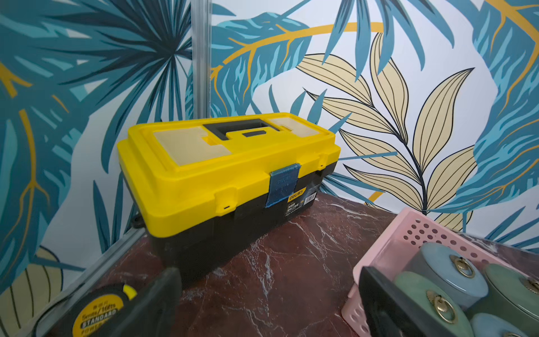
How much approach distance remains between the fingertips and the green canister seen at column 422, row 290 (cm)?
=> 8.2 cm ahead.
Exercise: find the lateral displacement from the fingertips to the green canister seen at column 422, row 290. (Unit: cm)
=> It comes to 19.0 cm right.
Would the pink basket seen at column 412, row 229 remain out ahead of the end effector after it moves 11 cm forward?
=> yep
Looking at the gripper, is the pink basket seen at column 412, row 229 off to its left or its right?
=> Right for the pink basket seen at column 412, row 229.
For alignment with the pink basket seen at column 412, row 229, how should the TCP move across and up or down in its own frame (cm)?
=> Go 30.0 cm right and 19.8 cm down.
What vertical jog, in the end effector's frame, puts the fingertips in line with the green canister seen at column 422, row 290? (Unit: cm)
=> Move 14.6 cm down.
